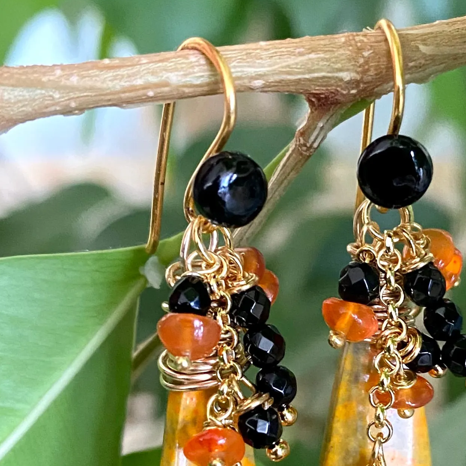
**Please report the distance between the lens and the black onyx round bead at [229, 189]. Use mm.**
~100 mm

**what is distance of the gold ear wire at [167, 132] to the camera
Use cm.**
~11.0 cm

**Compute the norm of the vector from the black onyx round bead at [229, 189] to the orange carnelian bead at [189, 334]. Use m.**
~0.012 m

